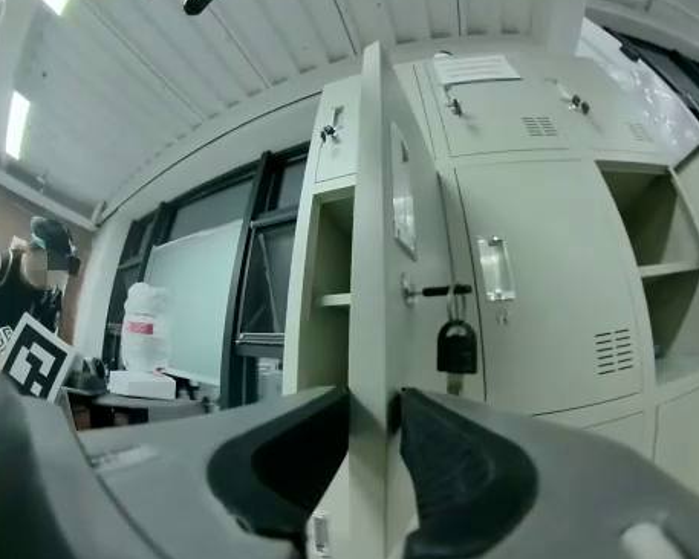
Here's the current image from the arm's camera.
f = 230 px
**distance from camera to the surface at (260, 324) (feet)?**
5.0 feet

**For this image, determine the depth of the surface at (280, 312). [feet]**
5.1 feet

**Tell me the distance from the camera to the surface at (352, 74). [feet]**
4.1 feet

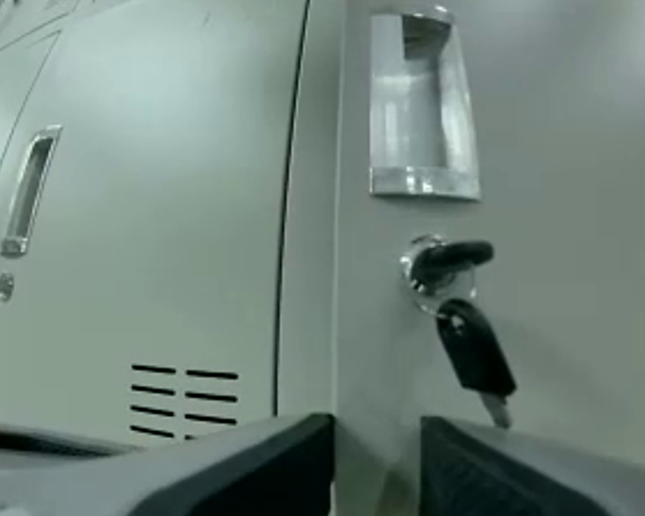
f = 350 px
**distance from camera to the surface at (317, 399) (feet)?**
0.5 feet

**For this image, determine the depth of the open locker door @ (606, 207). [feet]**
0.4 feet

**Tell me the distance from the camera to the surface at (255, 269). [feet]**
0.6 feet

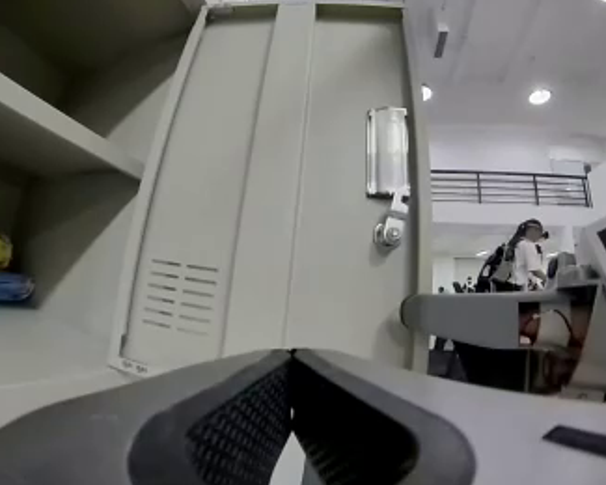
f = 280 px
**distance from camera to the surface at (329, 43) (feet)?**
0.9 feet

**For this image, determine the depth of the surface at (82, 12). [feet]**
0.9 feet

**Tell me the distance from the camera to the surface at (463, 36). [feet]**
12.4 feet

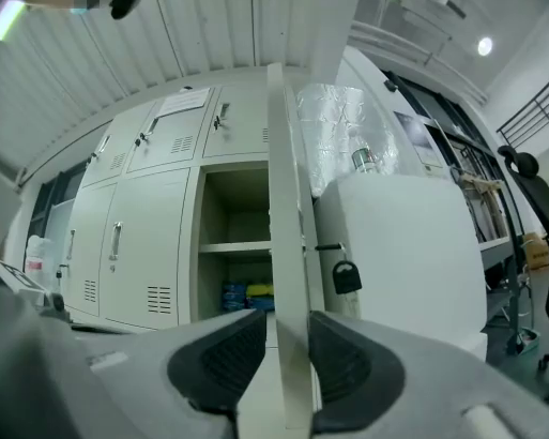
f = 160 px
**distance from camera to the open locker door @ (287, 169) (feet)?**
0.4 feet

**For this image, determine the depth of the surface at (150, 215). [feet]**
1.3 feet

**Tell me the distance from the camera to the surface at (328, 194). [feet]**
1.2 feet

